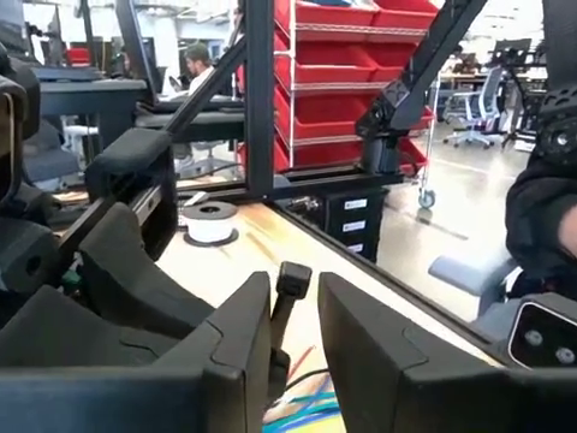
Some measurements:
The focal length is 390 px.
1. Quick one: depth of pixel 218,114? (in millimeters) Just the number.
899
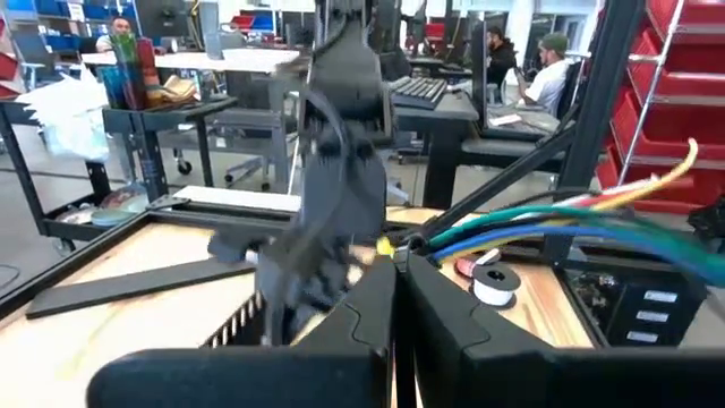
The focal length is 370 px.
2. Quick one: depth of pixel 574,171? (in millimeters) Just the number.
536
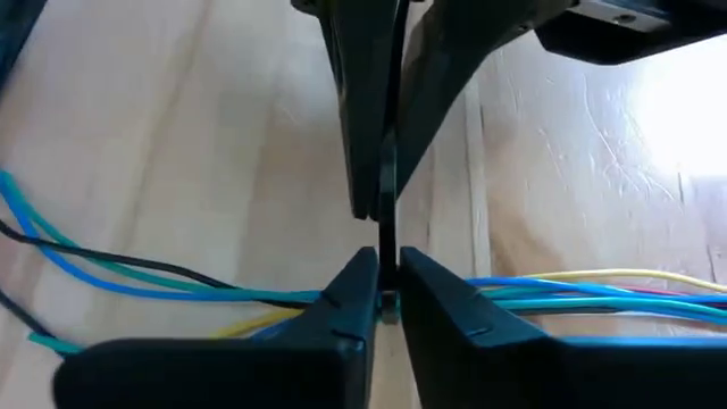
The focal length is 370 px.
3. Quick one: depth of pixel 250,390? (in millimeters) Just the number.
37
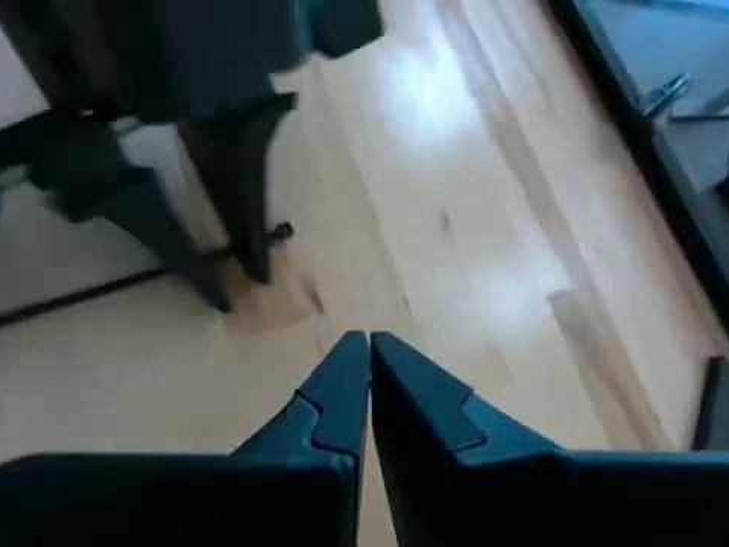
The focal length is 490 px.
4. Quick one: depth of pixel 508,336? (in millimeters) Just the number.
275
